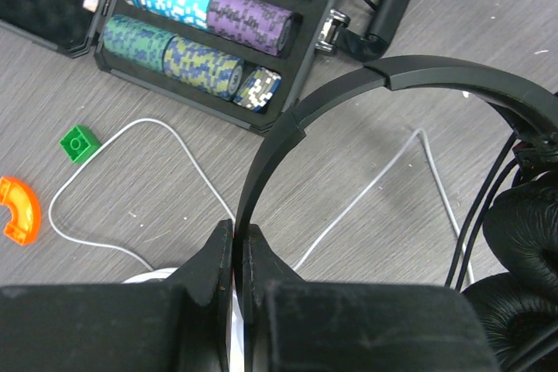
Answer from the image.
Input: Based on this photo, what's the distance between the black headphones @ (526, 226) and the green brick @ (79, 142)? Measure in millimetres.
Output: 406 millimetres
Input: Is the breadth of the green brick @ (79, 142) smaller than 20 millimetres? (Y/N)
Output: N
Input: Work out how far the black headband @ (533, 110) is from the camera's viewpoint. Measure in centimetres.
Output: 10.3 centimetres
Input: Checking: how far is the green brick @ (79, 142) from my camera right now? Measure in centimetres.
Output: 39.1 centimetres
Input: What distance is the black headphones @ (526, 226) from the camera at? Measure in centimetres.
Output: 12.4 centimetres
